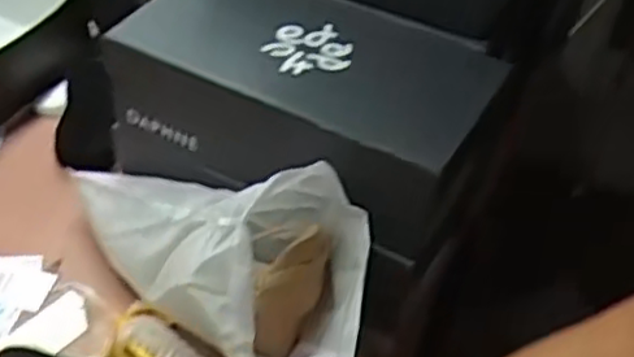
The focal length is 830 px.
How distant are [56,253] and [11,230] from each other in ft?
0.193

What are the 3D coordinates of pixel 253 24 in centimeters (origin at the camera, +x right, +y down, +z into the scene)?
(-5.1, -12.4, 66.9)

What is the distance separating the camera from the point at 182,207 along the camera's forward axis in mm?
637

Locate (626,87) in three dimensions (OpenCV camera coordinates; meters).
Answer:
(0.418, -0.122, 1.152)

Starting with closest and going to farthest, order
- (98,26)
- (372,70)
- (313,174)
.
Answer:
(313,174) < (372,70) < (98,26)

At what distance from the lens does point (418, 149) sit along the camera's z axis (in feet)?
1.976

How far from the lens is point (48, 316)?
0.676 meters

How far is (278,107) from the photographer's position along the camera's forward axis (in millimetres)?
612

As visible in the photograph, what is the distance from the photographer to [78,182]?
72.8cm

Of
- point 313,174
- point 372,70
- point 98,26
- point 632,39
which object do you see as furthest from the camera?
point 632,39

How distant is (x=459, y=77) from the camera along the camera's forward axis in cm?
66.5

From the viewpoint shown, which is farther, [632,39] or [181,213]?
[632,39]

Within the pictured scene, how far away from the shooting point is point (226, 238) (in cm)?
56.7

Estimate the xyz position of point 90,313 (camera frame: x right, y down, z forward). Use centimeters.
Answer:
(-18.6, 11.1, 66.5)

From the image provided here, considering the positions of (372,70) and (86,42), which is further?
(86,42)

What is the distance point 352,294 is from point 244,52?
20.5 cm

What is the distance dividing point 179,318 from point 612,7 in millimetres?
761

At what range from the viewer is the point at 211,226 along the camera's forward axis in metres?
0.592

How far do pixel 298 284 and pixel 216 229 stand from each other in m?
0.075

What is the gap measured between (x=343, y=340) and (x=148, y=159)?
25.0cm

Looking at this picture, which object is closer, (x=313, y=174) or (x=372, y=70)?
(x=313, y=174)

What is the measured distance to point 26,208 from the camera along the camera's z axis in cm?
74.4

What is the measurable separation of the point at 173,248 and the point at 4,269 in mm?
182
